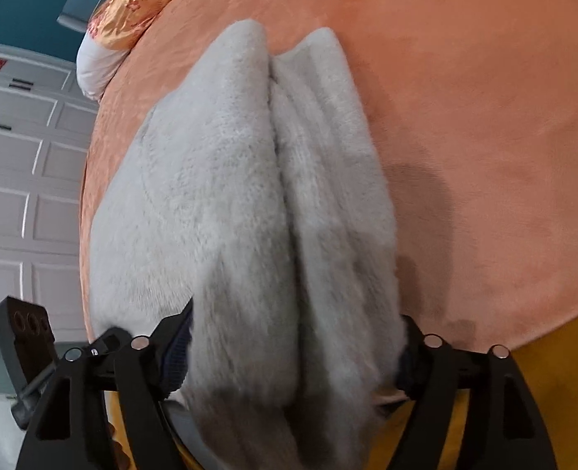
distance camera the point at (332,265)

Roughly 8.0 cm

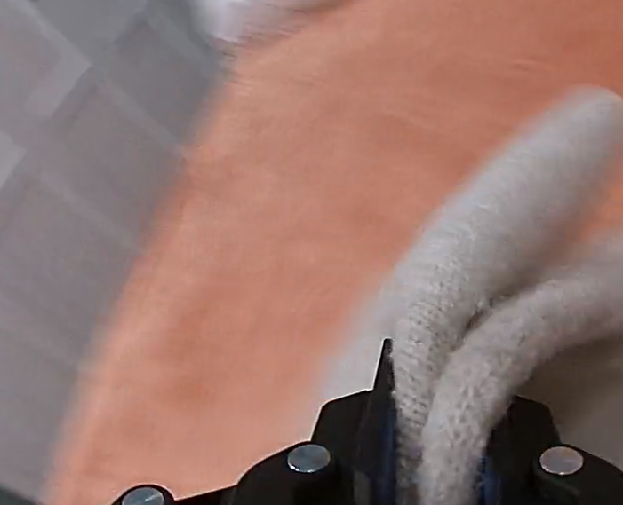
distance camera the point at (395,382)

Roughly 10.2 cm

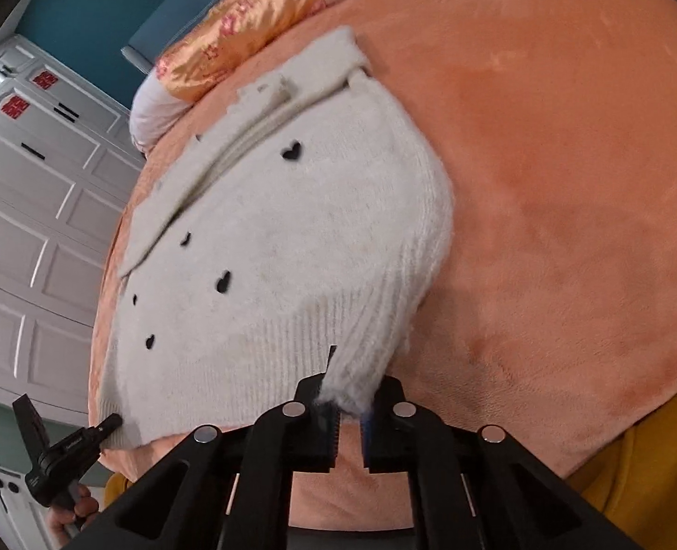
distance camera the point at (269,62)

Roughly 49.6 cm

